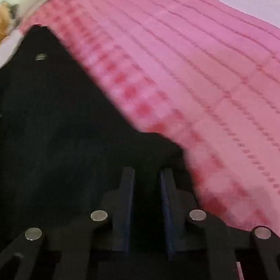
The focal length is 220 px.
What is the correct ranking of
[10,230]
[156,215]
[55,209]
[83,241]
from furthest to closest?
1. [10,230]
2. [55,209]
3. [156,215]
4. [83,241]

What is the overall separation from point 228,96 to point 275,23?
102 mm

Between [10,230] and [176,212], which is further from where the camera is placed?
[10,230]

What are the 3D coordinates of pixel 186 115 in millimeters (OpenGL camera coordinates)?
(35, 18, -160)

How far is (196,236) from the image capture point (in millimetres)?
71

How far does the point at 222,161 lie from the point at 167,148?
0.039 meters

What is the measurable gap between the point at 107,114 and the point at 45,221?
10.2 centimetres

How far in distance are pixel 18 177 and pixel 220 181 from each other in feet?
0.574

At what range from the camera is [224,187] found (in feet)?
0.421

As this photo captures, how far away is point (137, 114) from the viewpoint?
0.588 feet

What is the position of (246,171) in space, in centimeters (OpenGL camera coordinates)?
(6.8, -2.2, -12.6)

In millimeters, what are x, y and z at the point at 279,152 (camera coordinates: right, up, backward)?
(92, -10, -120)

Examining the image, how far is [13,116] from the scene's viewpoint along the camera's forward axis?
212 millimetres

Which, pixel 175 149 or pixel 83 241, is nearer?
pixel 83 241

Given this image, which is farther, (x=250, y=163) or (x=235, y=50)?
(x=235, y=50)

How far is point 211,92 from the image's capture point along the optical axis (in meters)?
0.159

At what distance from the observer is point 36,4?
1.465 feet

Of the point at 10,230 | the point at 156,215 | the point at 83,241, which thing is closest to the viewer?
the point at 83,241

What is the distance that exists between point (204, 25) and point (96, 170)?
0.573ft

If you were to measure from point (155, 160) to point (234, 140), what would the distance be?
57 mm

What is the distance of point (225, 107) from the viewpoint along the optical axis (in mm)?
149

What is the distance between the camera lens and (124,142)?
0.141 metres

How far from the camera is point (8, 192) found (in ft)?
0.604
